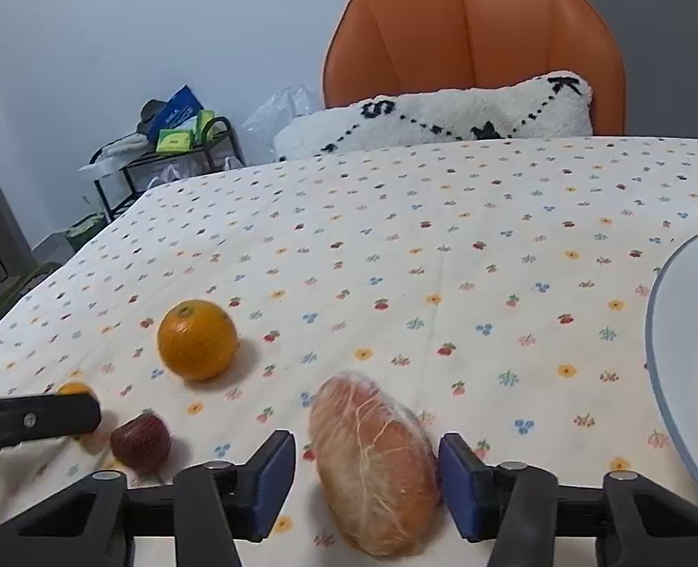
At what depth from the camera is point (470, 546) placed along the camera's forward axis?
139 mm

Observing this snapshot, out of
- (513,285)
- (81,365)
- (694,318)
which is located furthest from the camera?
(81,365)

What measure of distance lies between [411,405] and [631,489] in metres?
0.122

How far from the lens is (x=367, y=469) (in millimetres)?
148

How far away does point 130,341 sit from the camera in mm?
276

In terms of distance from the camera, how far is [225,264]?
328 mm

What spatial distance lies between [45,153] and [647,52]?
106.56 inches

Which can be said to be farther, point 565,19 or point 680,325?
point 565,19

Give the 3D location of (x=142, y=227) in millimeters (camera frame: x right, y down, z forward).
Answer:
(-184, -52, 429)

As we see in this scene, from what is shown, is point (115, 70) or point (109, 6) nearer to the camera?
point (109, 6)

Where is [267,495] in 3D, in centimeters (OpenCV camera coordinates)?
(-1.8, 4.6, 10.4)

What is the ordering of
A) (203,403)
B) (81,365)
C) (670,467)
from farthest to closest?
(81,365), (203,403), (670,467)

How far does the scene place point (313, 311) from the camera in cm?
26.3

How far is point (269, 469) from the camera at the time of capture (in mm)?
108

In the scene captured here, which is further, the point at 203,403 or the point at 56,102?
the point at 56,102

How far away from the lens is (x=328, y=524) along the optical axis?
157mm

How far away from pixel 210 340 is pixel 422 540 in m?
0.129

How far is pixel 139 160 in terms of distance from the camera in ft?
6.263

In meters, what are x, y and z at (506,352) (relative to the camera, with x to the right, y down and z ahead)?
(0.066, 0.029, 0.206)

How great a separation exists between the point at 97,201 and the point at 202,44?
0.835 metres

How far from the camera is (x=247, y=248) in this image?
1.122 ft

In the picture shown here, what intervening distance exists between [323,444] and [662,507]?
0.116m

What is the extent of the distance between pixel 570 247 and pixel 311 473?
18.2 centimetres
